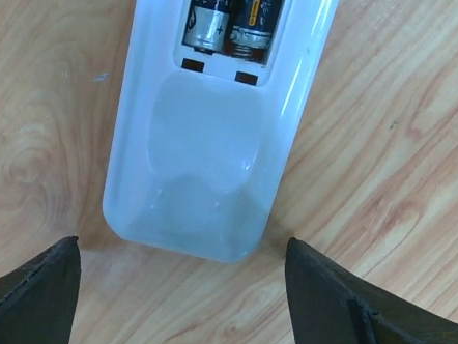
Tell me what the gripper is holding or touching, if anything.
Nothing
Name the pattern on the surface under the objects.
Wood grain
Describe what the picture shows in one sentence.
A white remote control lies face down on a wooden surface with its battery compartment open and two batteries visible, while two dark gripper fingers reach in from the bottom.
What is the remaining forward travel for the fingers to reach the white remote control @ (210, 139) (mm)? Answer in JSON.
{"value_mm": 8}
